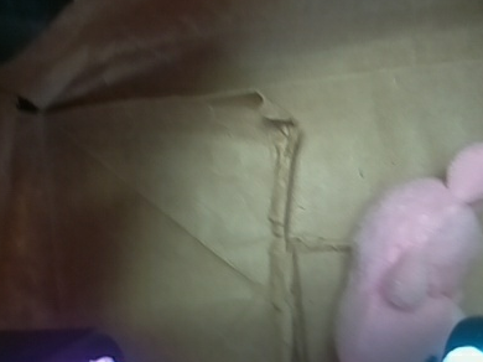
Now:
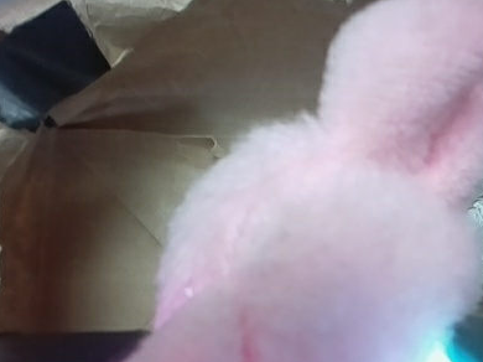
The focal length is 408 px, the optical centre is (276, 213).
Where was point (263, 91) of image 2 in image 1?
[316, 10]
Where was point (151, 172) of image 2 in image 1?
[180, 153]
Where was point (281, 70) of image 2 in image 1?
out of view
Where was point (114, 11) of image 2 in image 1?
out of view
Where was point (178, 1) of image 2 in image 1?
out of view
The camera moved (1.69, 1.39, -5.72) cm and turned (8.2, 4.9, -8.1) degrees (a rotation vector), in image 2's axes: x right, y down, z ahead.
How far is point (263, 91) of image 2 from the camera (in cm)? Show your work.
Match in image 1: (316, 10)
Lens distortion: small
Corrected for the turn = (316, 10) rotated by (-8.2, -4.9, 8.1) degrees = (302, 84)
Disparity in x = 302 - 263 = 39 px
Pixels from centre = 302 - 276 = 26 px
Depth = (focal length · move right - pixels from centre · move ahead) / disparity = (408 · 1.69 - 26 · (-5.72)) / 39 = (689.52 - (-148.72)) / 39 = 838.24 / 39 = 21.5 cm
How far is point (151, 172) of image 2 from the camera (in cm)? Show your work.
Match in image 1: (180, 153)
Lens distortion: small
Corrected for the turn = (180, 153) rotated by (-8.2, -4.9, 8.1) degrees = (149, 195)
Disparity in y = 195 - 172 = 23 px
Pixels from centre = 195 - 213 = -18 px
Depth = (focal length · move down - pixels from centre · move ahead) / disparity = (408 · 1.39 - (-18) · (-5.72)) / 23 = (567.12 - 102.96) / 23 = 464.16 / 23 = 20.2 cm
